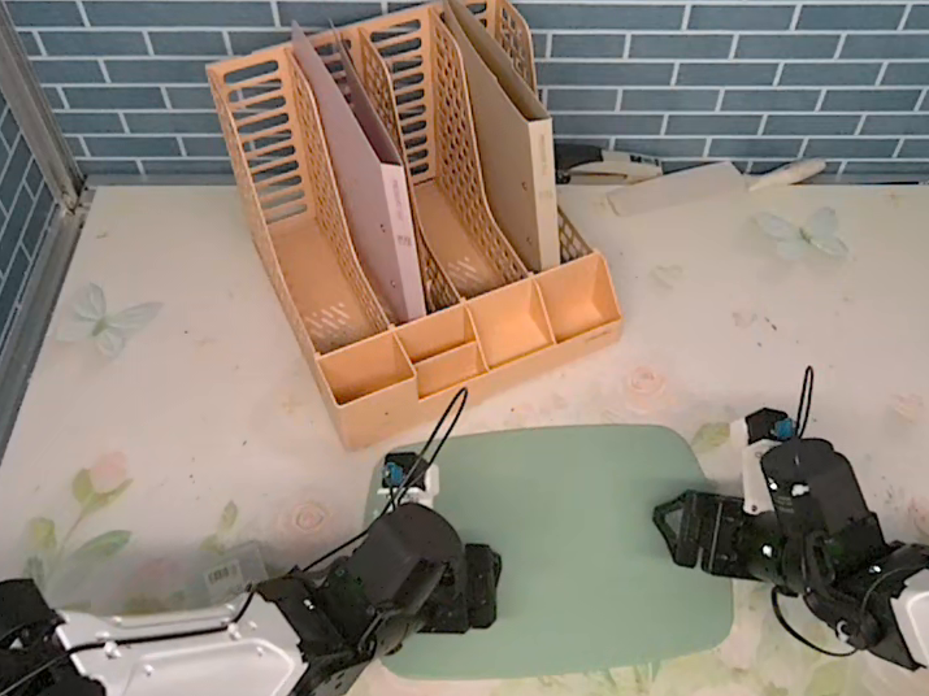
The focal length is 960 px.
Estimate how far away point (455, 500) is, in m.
0.953
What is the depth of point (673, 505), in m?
0.864
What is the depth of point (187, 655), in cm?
53.4
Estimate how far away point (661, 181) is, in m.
1.234
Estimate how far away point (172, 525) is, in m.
0.934
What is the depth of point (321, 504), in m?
0.957
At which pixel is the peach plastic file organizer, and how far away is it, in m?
(396, 168), 0.824 m
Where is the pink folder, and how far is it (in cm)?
(376, 182), 83.1 cm
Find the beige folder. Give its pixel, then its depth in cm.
(521, 139), 88.0 cm
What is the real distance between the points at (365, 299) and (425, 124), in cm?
22.3
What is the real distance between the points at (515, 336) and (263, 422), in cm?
28.2
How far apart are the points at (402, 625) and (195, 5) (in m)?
0.713
